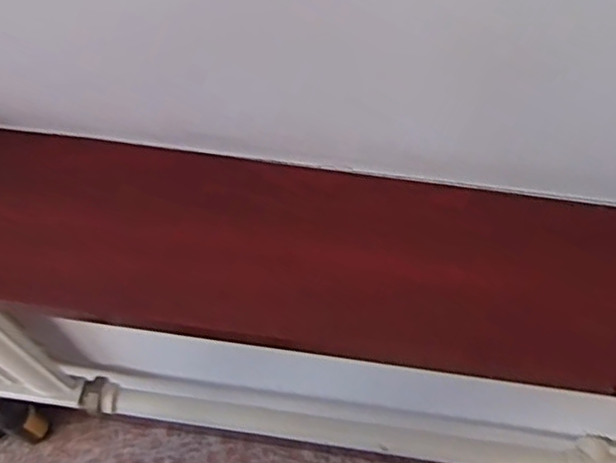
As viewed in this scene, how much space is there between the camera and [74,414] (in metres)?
1.272

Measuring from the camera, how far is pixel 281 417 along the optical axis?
947 millimetres

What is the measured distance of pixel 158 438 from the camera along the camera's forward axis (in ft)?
4.105

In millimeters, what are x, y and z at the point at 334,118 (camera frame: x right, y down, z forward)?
(33, -144, 842)

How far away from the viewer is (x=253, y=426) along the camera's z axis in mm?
956

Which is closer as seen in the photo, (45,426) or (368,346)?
(368,346)

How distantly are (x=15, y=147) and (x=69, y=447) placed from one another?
98.5 cm

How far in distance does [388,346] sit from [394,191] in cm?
9.6

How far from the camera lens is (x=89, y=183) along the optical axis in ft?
1.330

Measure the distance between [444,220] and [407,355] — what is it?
0.085 metres

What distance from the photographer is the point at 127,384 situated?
0.895 meters

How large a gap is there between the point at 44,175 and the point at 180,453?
37.74 inches

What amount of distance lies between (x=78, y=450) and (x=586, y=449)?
0.893m

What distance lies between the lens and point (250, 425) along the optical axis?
3.130 ft

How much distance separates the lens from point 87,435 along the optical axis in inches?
49.77

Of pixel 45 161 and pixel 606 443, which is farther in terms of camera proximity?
pixel 606 443

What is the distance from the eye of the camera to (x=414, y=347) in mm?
375

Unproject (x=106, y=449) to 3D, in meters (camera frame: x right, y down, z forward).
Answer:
(-0.385, 0.417, 1.234)

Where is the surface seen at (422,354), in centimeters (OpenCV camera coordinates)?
(6.5, 7.0, 37.5)

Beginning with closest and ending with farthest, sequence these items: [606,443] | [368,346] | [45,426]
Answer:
[368,346] < [606,443] < [45,426]

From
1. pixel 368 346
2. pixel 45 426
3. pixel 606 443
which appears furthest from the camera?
pixel 45 426

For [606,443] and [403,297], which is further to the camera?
[606,443]
